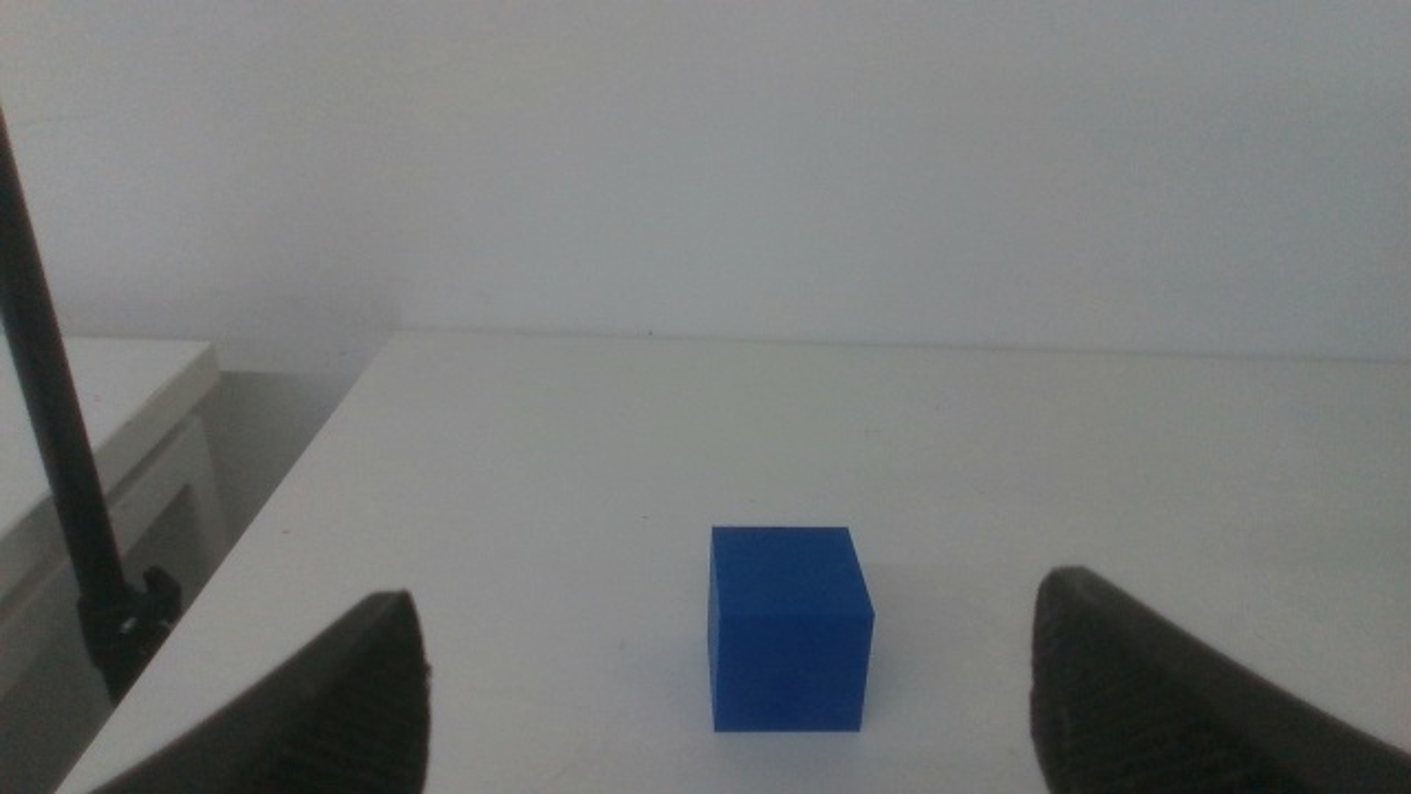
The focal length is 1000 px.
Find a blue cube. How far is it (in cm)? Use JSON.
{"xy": [790, 605], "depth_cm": 32.2}
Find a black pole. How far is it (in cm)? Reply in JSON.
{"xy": [124, 616], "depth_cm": 48.5}
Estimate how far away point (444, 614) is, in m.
0.40
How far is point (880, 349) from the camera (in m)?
0.65
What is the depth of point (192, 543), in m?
0.64
